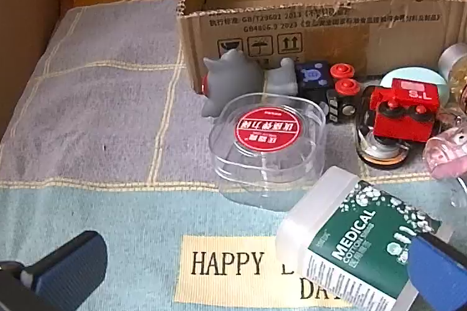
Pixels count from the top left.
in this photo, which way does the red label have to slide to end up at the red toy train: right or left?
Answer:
right
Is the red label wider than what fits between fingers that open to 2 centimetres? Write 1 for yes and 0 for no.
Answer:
1
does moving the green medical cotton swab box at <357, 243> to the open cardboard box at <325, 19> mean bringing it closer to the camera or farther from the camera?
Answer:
farther
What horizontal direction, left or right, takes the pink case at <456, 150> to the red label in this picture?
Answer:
left
